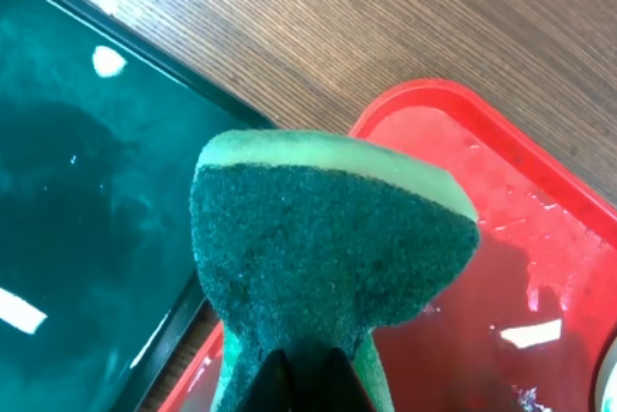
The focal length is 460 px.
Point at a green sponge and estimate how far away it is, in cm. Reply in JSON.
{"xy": [334, 229], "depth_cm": 9.3}
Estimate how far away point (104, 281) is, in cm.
26.1
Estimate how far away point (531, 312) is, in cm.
30.8
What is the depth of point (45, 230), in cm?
25.1
